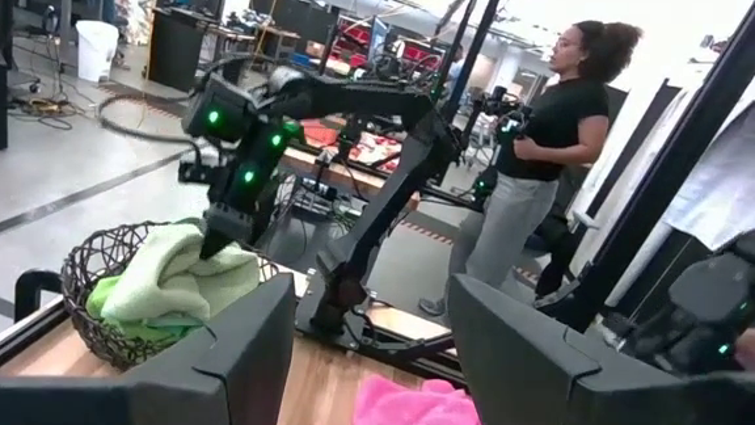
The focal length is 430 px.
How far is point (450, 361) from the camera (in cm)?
78.6
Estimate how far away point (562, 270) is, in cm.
306.0
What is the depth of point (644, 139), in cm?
326.8
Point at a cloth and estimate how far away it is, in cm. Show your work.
Position in the image: (173, 283)
Endpoints: (124, 273), (259, 270)
Size in pixels = sqrt((259 - 124)^2 + (273 - 270)^2) = 135 px
Actual size ≈ 18.8 cm
Depth = focal length * actual size / size in pixels = 430 * 18.8 / 135 = 59.9 cm
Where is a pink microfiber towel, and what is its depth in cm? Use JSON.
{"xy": [409, 421], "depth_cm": 63.7}
